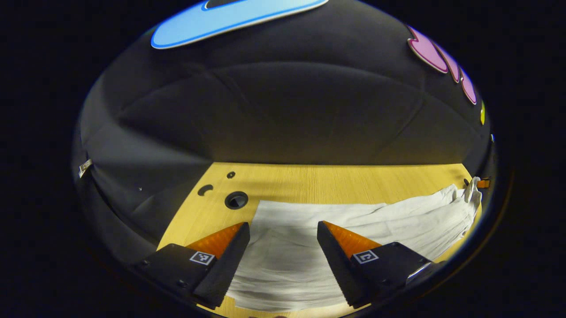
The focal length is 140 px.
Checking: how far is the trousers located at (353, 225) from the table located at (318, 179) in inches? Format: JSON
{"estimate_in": 5.6}
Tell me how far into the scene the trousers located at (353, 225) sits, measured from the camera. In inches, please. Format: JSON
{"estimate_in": 7.7}
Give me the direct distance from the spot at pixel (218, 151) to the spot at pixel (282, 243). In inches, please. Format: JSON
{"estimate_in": 10.7}
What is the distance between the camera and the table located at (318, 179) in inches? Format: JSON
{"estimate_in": 12.2}
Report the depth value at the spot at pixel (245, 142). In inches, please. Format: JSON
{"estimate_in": 11.3}
